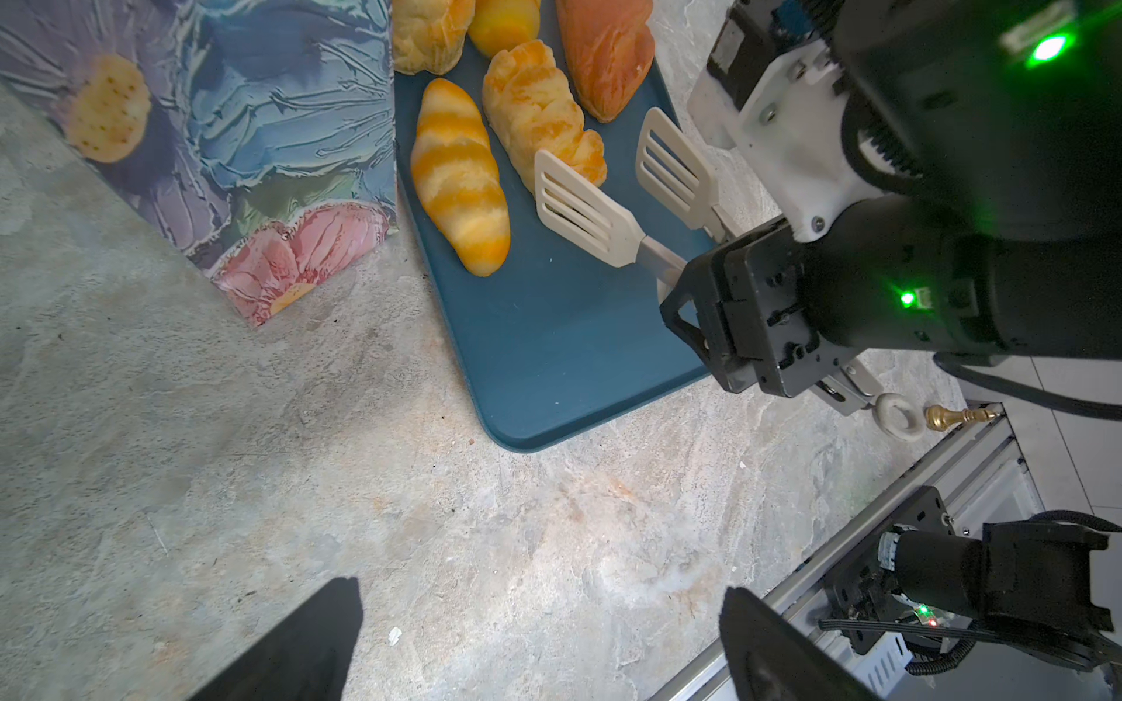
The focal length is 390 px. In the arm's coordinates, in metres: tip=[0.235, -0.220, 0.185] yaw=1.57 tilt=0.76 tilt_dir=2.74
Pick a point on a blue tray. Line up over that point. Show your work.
Blue tray: at (567, 349)
Going straight down, the gripper lands at: (439, 516)
Error right in the image ≈ 0.089 m
Error up in the image ≈ 0.113 m
Image right, in the arm's axes = (cos(yaw), sin(yaw)) = (cos(1.57), sin(1.57)) = (0.001, 1.000)
Image up, in the arm's axes = (-sin(yaw), cos(yaw)) = (-1.000, 0.001)
Move = error right · image right + error up · image up = 0.089 · (0.001, 1.000) + 0.113 · (-1.000, 0.001) = (-0.113, 0.089) m
Goal = tip + move = (0.235, -0.220) + (-0.113, 0.089) = (0.122, -0.131) m
Distance to move = √((-0.113)² + 0.089²) = 0.144 m
Lined up to begin with (within 0.02 m)? 0.144 ≥ 0.02, so no
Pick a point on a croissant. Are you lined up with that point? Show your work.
Croissant: at (535, 115)
Going straight down, the gripper lands at: (439, 516)
Error right in the image ≈ 0.045 m
Error up in the image ≈ 0.258 m
Image right, in the arm's axes = (cos(yaw), sin(yaw)) = (cos(1.57), sin(1.57)) = (0.001, 1.000)
Image up, in the arm's axes = (-sin(yaw), cos(yaw)) = (-1.000, 0.001)
Move = error right · image right + error up · image up = 0.045 · (0.001, 1.000) + 0.258 · (-1.000, 0.001) = (-0.258, 0.045) m
Goal = tip + move = (0.235, -0.220) + (-0.258, 0.045) = (-0.023, -0.175) m
Distance to move = √((-0.258)² + 0.045²) = 0.262 m
Lined up (within 0.02 m)? 0.262 ≥ 0.02, so no
